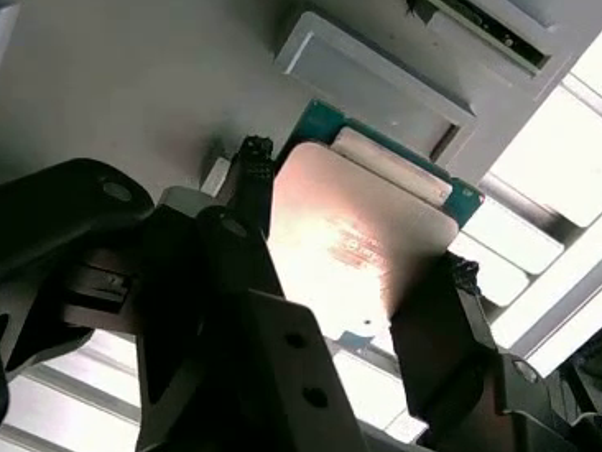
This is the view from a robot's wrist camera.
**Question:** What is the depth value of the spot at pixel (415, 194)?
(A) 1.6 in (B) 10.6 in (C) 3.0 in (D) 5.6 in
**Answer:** (D) 5.6 in

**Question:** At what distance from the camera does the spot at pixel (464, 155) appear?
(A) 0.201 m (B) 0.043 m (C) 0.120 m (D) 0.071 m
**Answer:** (A) 0.201 m

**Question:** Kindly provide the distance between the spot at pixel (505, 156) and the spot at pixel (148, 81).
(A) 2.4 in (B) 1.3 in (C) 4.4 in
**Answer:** (C) 4.4 in

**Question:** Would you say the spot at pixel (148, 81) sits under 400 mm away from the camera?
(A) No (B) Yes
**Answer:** (B) Yes

